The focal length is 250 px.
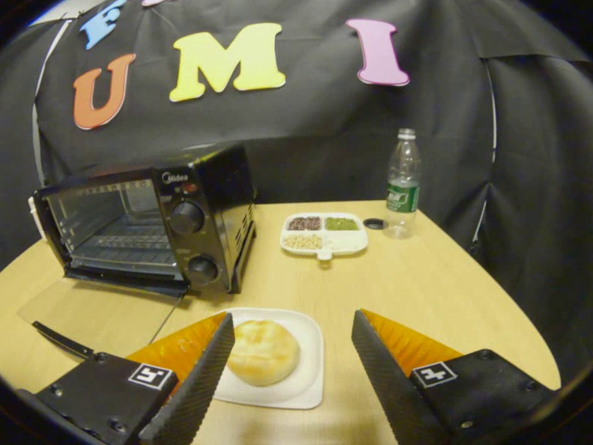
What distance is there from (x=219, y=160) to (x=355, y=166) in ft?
1.519

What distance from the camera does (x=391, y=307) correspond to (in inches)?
10.61

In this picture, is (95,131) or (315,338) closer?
(315,338)

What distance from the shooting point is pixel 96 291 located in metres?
0.290

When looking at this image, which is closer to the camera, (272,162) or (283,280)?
(283,280)

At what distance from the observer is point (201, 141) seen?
0.612 m

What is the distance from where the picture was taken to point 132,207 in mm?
461

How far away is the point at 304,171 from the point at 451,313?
537 mm

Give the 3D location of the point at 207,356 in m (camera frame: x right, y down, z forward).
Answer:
(-0.041, 0.072, 0.090)

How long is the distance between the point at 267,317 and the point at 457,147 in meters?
0.741

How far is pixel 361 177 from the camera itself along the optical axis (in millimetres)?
657

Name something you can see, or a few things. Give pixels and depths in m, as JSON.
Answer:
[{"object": "divided snack tray", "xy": [324, 235], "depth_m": 0.420}, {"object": "bread roll", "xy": [263, 353], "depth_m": 0.174}, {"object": "small white plate", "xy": [308, 389], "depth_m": 0.166}, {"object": "plastic bottle", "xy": [403, 183], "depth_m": 0.367}]

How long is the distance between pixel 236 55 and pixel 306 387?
0.818m

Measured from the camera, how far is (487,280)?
0.278m

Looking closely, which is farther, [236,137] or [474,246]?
[474,246]

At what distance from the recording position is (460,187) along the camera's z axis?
25.36 inches

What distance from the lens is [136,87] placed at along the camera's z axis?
50.9 cm

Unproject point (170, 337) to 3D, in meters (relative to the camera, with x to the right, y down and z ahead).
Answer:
(-0.067, 0.070, 0.101)
